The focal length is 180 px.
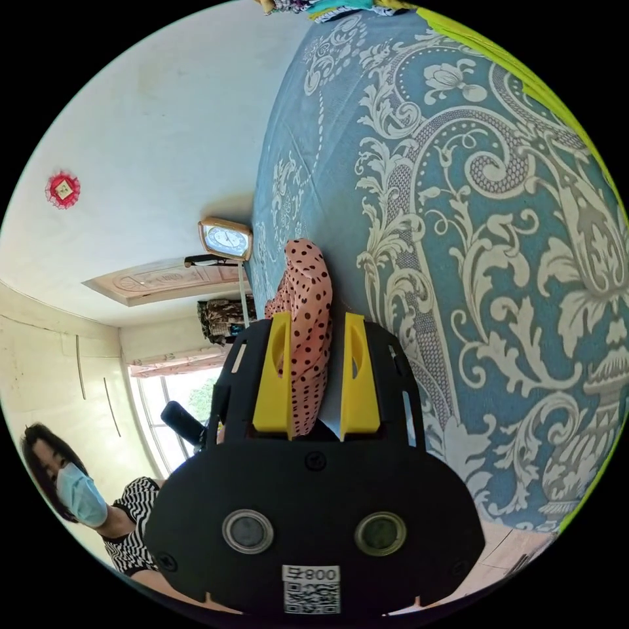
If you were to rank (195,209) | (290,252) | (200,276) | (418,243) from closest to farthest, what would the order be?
1. (418,243)
2. (290,252)
3. (195,209)
4. (200,276)

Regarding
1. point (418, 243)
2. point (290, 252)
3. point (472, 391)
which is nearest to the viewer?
point (472, 391)

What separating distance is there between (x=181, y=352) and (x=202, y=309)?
125.2 cm

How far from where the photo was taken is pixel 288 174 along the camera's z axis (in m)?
0.37

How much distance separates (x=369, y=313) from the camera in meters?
0.19

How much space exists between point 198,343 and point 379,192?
381.4 cm

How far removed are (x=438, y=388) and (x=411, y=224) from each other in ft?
0.43

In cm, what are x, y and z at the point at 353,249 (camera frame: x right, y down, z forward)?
(4.6, -8.3, 20.2)

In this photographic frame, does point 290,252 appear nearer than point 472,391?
No

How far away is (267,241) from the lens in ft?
2.26

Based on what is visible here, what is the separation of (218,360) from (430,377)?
11.978 ft

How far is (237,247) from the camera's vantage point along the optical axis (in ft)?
4.06

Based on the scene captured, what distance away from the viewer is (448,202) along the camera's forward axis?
8.9 centimetres

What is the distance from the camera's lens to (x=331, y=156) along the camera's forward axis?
200 millimetres

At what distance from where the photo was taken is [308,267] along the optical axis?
0.23 metres

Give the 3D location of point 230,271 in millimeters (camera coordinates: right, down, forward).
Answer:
(-1010, -595, 2026)

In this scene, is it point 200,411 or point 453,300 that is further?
point 200,411

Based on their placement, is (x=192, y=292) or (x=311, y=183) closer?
(x=311, y=183)

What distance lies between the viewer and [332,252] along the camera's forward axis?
24.7 cm

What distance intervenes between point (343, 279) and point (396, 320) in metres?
0.10

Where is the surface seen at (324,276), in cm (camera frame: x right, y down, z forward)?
(1.2, -5.6, 22.6)

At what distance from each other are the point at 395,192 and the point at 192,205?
1.18 metres

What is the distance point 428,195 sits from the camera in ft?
0.33
